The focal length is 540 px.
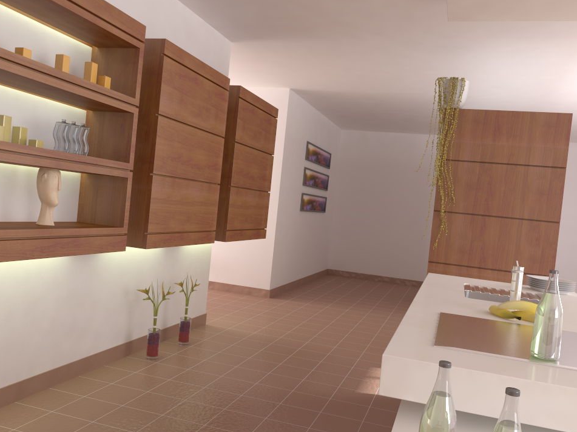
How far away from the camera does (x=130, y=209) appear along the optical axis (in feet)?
10.2

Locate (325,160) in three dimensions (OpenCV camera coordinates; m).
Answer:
(0.57, -0.85, 8.31)

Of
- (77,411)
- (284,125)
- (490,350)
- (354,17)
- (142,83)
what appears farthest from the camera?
(284,125)

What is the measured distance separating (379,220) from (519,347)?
24.8 ft

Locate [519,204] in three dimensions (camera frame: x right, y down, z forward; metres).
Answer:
(1.72, -0.09, 3.99)

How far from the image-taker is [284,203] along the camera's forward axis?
21.7 feet

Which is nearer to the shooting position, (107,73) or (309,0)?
(107,73)

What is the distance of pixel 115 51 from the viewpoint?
2.88 metres

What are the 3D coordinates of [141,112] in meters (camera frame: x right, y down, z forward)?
(-0.84, -0.59, 3.10)

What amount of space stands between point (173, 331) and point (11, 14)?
259cm

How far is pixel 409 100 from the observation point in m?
6.36

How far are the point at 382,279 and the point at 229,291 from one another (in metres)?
3.34

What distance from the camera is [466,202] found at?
4106 mm

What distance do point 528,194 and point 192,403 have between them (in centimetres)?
279

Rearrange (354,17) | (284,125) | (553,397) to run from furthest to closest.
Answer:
(284,125)
(354,17)
(553,397)

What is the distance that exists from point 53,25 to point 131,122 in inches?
22.6

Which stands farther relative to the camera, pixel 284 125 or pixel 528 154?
pixel 284 125

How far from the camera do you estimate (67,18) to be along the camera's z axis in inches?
96.2

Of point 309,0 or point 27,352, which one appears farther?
point 309,0

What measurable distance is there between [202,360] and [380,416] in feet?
4.33

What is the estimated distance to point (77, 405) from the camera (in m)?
2.76

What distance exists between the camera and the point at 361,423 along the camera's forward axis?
9.46ft

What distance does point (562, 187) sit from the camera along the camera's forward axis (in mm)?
3907
